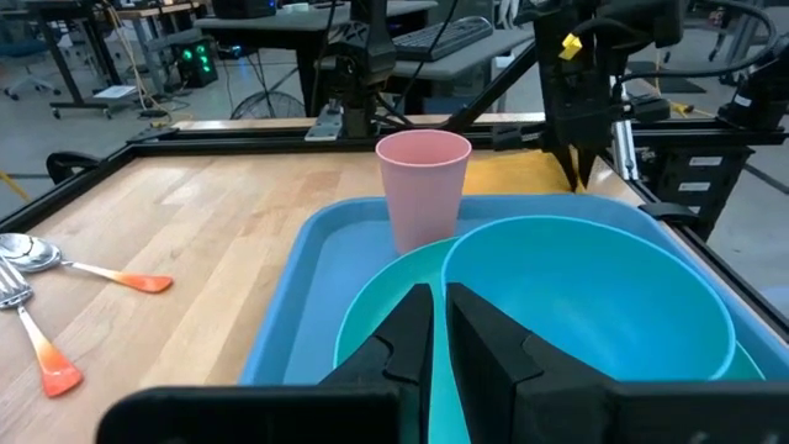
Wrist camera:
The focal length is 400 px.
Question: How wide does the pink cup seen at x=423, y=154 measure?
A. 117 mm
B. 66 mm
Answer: B

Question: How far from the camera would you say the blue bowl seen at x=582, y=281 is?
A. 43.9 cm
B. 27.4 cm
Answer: B

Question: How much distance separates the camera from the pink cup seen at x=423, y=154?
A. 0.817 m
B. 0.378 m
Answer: B

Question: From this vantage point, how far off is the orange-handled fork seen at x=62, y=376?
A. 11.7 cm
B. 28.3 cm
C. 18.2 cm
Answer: B

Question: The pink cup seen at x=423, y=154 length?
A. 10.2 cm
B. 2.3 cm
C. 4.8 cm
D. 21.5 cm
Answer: A

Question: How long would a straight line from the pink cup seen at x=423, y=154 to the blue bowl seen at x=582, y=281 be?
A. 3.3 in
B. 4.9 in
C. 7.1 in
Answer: C

